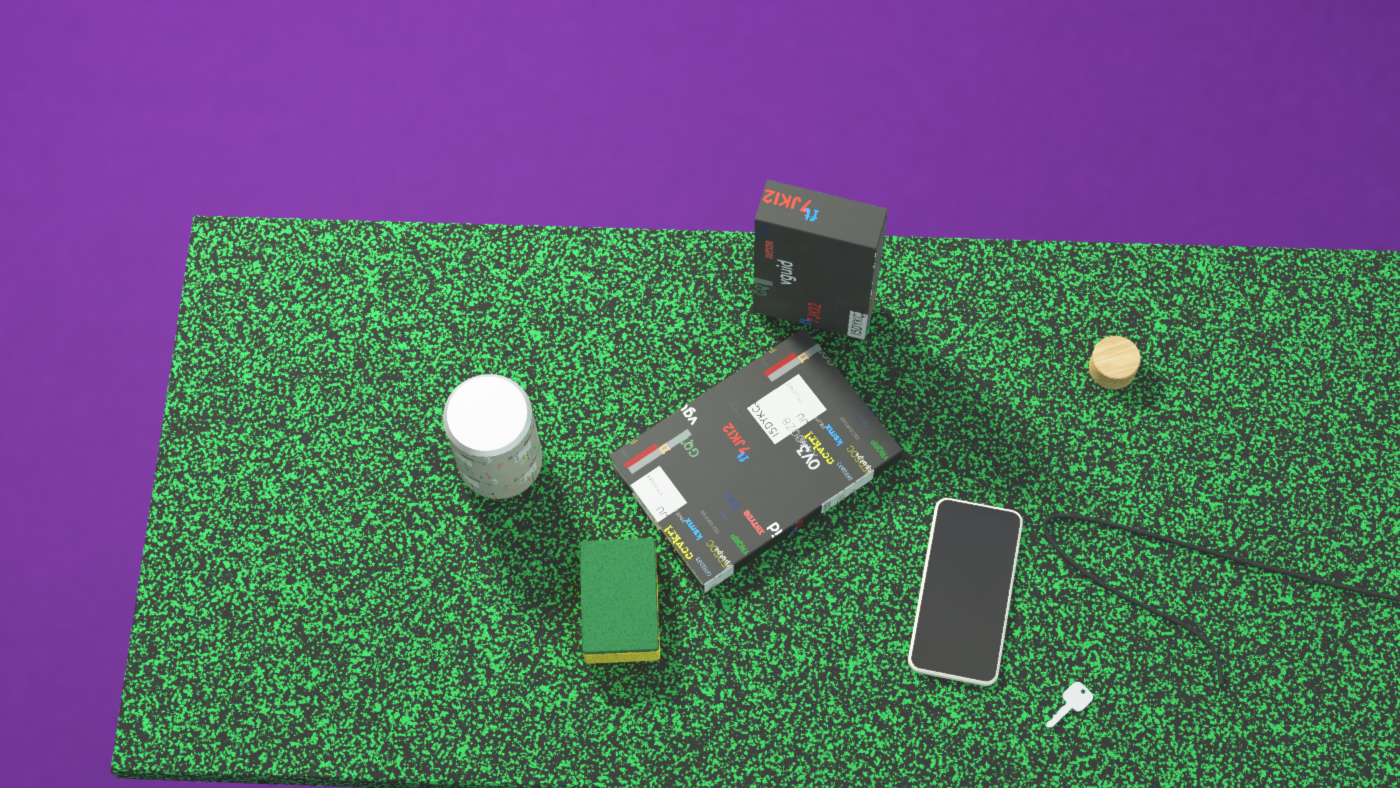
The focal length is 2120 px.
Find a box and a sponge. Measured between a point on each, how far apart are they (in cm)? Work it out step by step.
Box: at (817, 258), depth ≈ 177.6 cm
Sponge: at (619, 600), depth ≈ 177.1 cm
Offset in the image plane ≈ 33.0 cm
Depth offset = 177.6 − 177.1 = 0.5 cm
Total distance = √(offset in the image plane² + depth offset²) = √(33.0² + 0.5²) = 33.0 cm
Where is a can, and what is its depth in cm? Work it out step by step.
Pixel: (493, 436)
Opposite edges: (452, 450), (534, 423)
Size in pixels = √((534 − 452)² + (450 − 423)²) = 86 px
Real size ≈ 7.1 cm
Depth = focal length × real size / size in pixels = 2120 × 7.1 / 86 = 175.0 cm
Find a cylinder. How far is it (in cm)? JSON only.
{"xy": [1114, 362], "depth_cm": 185.9}
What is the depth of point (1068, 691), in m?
1.77
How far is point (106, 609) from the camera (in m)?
2.55
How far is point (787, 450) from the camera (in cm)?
183.4
